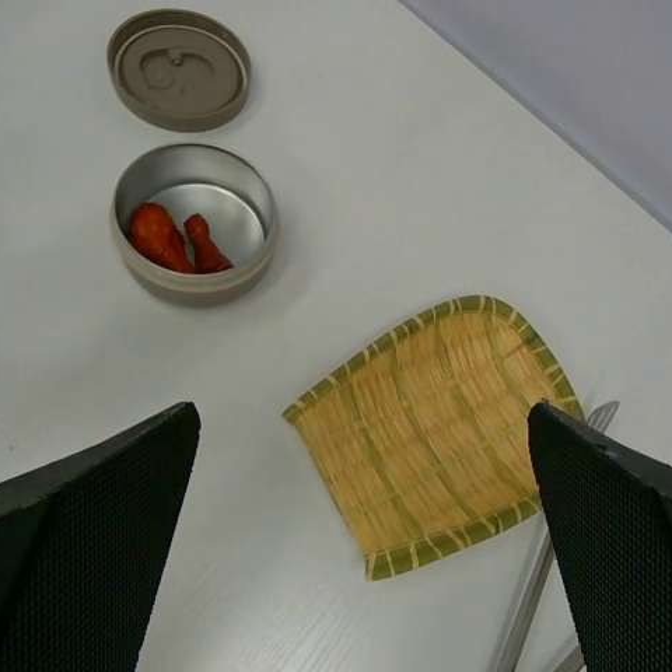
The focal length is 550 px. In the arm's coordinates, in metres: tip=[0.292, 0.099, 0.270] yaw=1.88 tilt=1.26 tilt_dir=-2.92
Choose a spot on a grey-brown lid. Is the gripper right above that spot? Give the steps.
Grey-brown lid: pixel (179, 69)
Where the gripper would land: (267, 502)
Offset right in the picture ~ -0.103 m
Offset up in the picture ~ 0.355 m
Picture right, in the arm's axes = (cos(yaw), sin(yaw)) = (cos(1.88), sin(1.88)) = (-0.304, 0.953)
Picture up, in the arm's axes = (-sin(yaw), cos(yaw)) = (-0.953, -0.304)
Move = offset right * picture right + offset up * picture up = -0.103 * (-0.304, 0.953) + 0.355 * (-0.953, -0.304) = (-0.307, -0.206) m
Goal = tip + move = (0.292, 0.099) + (-0.307, -0.206) = (-0.015, -0.107) m
Length of the move = sqrt((-0.307)**2 + (-0.206)**2) = 0.370 m
Lined up (within 0.02 m)? 0.370 >= 0.02, so no
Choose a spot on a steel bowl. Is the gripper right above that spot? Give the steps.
Steel bowl: pixel (207, 181)
Where the gripper would land: (267, 502)
Offset right in the picture ~ -0.066 m
Offset up in the picture ~ 0.237 m
Picture right, in the arm's axes = (cos(yaw), sin(yaw)) = (cos(1.88), sin(1.88)) = (-0.304, 0.953)
Picture up, in the arm's axes = (-sin(yaw), cos(yaw)) = (-0.953, -0.304)
Move = offset right * picture right + offset up * picture up = -0.066 * (-0.304, 0.953) + 0.237 * (-0.953, -0.304) = (-0.206, -0.135) m
Goal = tip + move = (0.292, 0.099) + (-0.206, -0.135) = (0.086, -0.036) m
Length of the move = sqrt((-0.206)**2 + (-0.135)**2) = 0.246 m
Lined up (within 0.02 m)? 0.246 >= 0.02, so no
